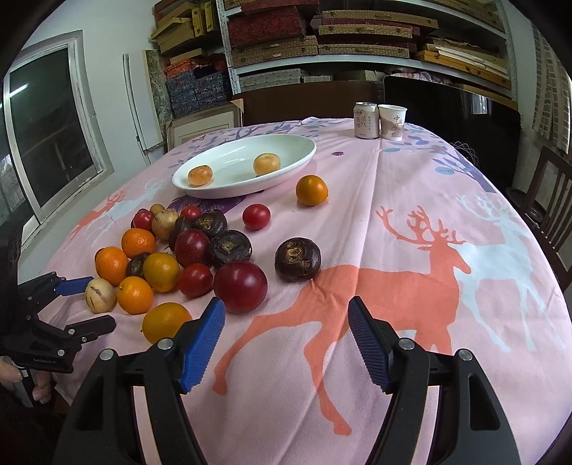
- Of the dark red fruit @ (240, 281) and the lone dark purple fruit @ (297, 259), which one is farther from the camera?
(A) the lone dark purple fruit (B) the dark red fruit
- A
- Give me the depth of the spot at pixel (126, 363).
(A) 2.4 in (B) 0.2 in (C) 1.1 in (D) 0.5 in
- A
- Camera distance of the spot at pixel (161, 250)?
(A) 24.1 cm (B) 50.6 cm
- A
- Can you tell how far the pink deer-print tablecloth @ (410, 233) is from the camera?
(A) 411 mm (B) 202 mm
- B
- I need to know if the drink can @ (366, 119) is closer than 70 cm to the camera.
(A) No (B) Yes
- B
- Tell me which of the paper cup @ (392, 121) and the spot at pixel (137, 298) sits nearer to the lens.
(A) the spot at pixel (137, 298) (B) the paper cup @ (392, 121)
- A
